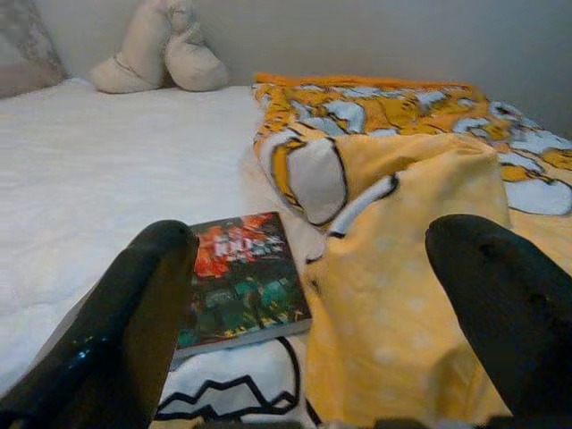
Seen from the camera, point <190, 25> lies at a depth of 123.1 centimetres.
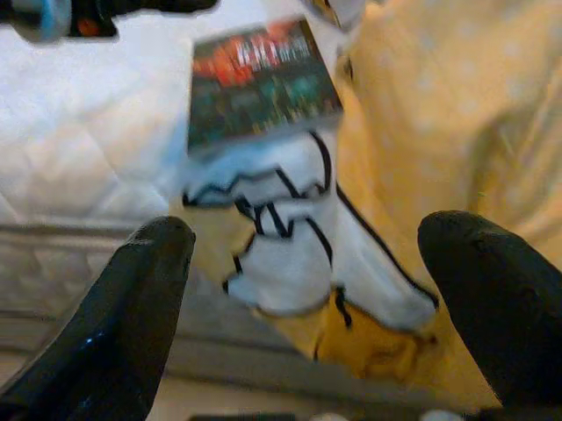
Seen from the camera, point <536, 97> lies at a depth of 22.1 centimetres.
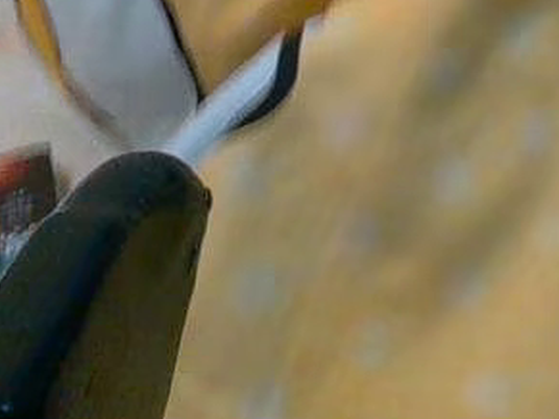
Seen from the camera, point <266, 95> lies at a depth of 19.5 centimetres.
